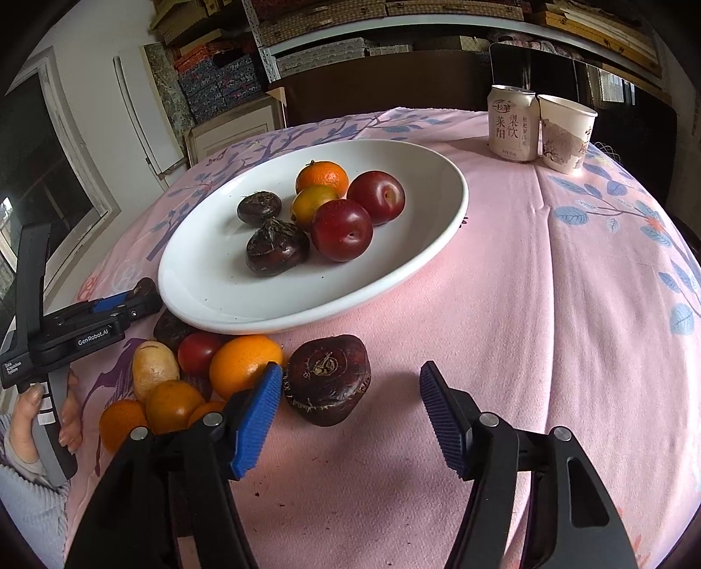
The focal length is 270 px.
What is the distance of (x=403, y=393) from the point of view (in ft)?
0.399

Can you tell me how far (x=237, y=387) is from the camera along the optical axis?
113mm

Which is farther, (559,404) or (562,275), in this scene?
(562,275)

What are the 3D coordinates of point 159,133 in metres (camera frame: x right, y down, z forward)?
(-1.033, -0.885, 0.958)

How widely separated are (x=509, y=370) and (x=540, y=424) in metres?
0.032

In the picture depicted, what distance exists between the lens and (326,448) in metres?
0.111

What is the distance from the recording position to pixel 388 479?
96 millimetres

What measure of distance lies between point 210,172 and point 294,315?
50.2 cm

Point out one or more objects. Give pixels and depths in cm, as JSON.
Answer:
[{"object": "orange", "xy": [246, 366], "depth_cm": 11.6}, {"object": "white plate", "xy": [219, 302], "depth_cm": 17.2}]

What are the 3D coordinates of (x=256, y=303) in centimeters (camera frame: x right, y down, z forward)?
(-6.2, 0.3, 16.7)

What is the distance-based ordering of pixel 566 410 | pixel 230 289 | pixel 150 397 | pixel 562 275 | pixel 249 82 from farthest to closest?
pixel 249 82 > pixel 230 289 > pixel 562 275 > pixel 150 397 > pixel 566 410

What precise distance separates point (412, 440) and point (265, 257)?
0.446ft

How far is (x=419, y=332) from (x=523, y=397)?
0.213 ft

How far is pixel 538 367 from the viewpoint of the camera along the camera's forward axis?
108mm

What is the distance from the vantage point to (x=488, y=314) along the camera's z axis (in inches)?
5.40

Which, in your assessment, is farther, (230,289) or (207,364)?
(230,289)

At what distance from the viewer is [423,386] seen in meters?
0.111

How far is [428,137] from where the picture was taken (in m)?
0.318
